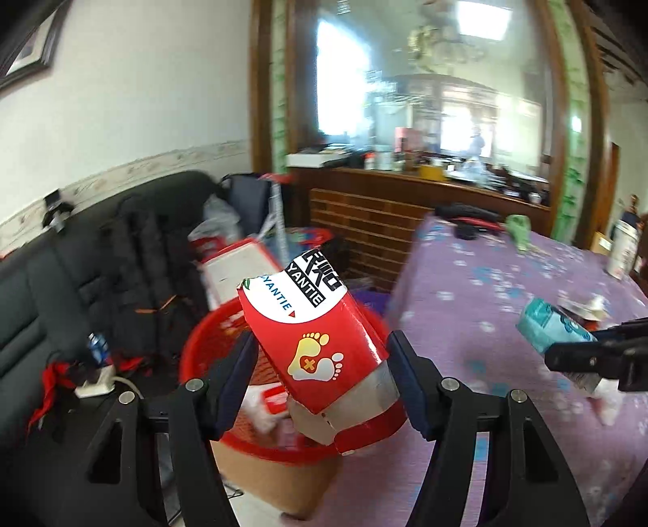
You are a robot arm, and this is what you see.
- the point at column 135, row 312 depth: 22 in.
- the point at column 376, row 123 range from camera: 41 in.
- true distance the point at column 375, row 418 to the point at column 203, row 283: 30 in.
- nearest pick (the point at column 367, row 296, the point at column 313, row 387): The point at column 313, row 387.
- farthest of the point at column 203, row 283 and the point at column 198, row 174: The point at column 198, row 174.
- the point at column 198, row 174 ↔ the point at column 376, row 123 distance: 35 in.
